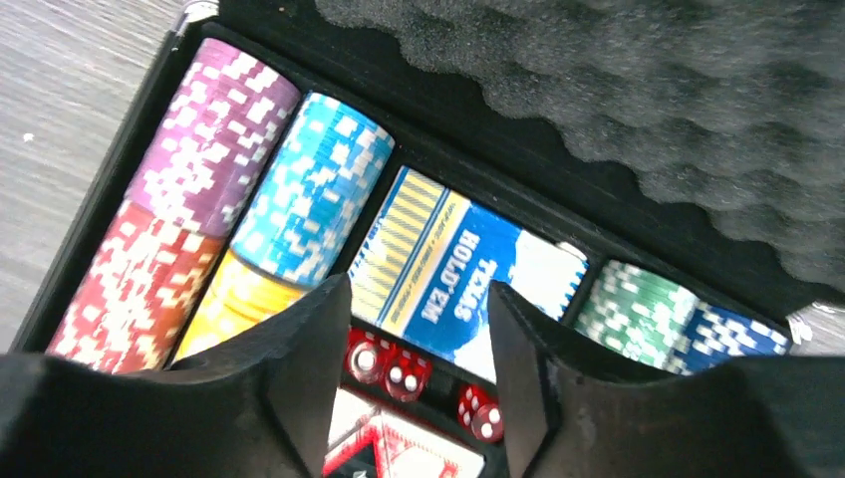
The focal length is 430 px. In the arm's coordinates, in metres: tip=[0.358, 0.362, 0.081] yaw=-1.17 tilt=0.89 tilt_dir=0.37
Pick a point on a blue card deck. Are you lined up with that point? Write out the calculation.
Blue card deck: pixel (448, 268)
Going straight down, the gripper lands at: (414, 281)
Gap right in the picture ≈ 0.014 m
Gap up in the picture ≈ 0.006 m
Picture right, in the arm's axes = (cos(yaw), sin(yaw)) = (cos(-1.17), sin(-1.17)) = (0.390, -0.921)
Picture up, in the arm's axes = (-sin(yaw), cos(yaw)) = (0.921, 0.390)
Move = gap right · picture right + gap up · picture up = 0.014 · (0.390, -0.921) + 0.006 · (0.921, 0.390) = (0.011, -0.011) m
Goal = tip + move = (0.358, 0.362) + (0.011, -0.011) = (0.369, 0.351) m
Distance to move = √(0.011² + (-0.011)²) = 0.016 m
Lined up (within 0.02 m)? 0.016 < 0.02, so yes
